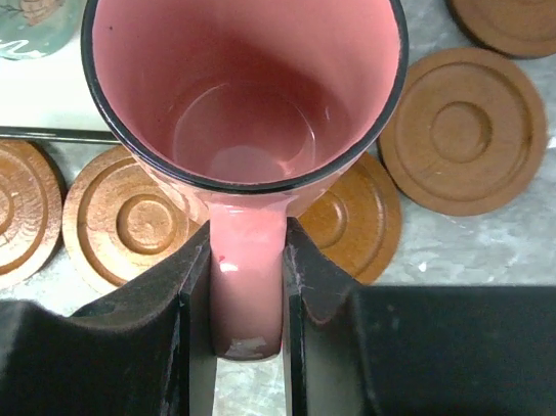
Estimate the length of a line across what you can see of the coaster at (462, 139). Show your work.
Real span ~ 10.8 cm
Edges: (434, 209), (500, 56)
Span in pixels = sqrt((500 - 434)**2 + (209 - 56)**2) = 167 px
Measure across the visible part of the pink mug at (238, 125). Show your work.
Real span ~ 7.2 cm
Edges: (147, 170), (406, 45)
Span in pixels = sqrt((406 - 147)**2 + (170 - 45)**2) = 288 px
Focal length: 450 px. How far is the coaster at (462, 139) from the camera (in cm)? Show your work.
Depth = focal length * real span / span in pixels = 450 * 10.8 / 167 = 29.1 cm
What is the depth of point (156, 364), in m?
0.062
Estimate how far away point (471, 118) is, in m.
0.293
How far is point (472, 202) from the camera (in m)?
0.289
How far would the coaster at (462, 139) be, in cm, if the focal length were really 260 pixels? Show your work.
Depth = focal length * real span / span in pixels = 260 * 10.8 / 167 = 16.8 cm
